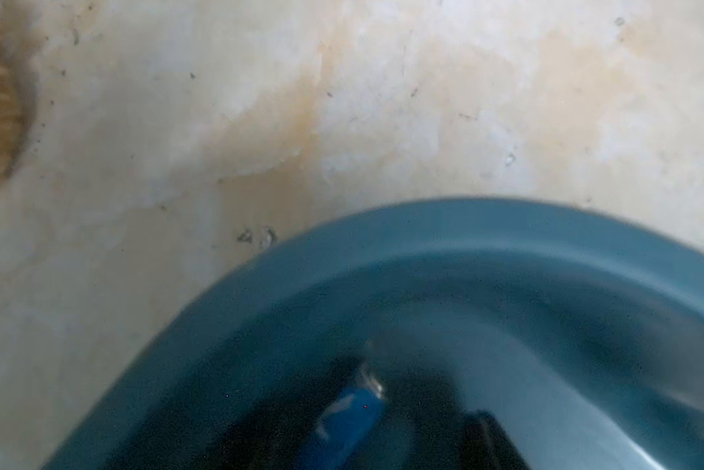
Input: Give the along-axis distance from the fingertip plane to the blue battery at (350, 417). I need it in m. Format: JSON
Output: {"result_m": 0.006}
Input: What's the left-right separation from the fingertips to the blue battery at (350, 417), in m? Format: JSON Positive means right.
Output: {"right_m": -0.008}
